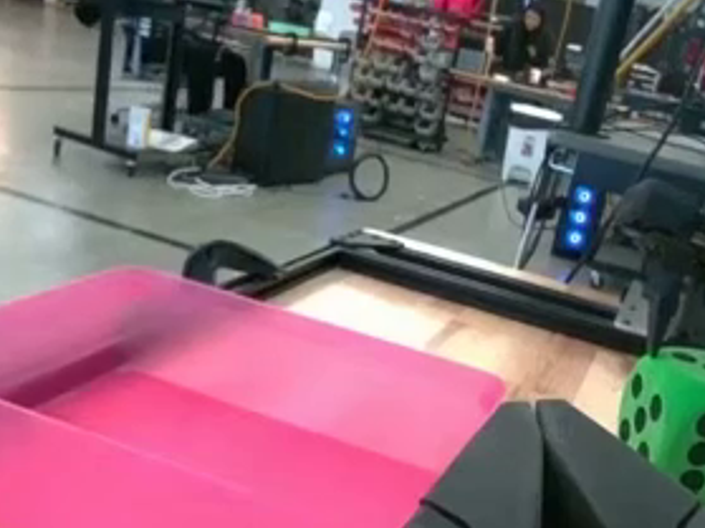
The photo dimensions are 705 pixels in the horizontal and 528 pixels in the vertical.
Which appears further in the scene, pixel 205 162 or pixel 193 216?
pixel 205 162

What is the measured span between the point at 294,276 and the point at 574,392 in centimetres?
27.5

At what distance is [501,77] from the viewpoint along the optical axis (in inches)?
192.76

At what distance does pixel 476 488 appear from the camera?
77 mm

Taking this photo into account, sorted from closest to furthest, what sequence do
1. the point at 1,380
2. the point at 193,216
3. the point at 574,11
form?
the point at 1,380, the point at 193,216, the point at 574,11

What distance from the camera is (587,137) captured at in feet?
3.706

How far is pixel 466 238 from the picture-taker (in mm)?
3754

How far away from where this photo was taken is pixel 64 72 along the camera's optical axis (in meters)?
5.877

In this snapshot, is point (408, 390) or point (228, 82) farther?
point (228, 82)

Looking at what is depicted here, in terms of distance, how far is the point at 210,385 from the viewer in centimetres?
52.2

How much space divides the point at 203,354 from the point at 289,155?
13.431ft

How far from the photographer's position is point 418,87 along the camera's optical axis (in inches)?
199.39

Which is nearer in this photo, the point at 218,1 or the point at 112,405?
the point at 112,405

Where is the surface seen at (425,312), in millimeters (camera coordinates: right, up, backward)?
(69, -44, -750)

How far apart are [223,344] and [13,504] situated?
17.0 cm

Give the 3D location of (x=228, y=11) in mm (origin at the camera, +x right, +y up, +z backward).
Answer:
(-631, 1321, -4446)

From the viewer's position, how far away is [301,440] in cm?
49.0

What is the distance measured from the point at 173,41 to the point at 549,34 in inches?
85.02

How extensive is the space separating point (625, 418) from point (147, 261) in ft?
9.809

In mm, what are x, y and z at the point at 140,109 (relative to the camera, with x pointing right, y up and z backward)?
(-1177, 866, -4843)

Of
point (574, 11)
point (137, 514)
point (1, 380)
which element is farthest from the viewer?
point (574, 11)

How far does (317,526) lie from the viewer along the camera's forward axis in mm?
319

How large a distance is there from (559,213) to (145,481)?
3.089ft
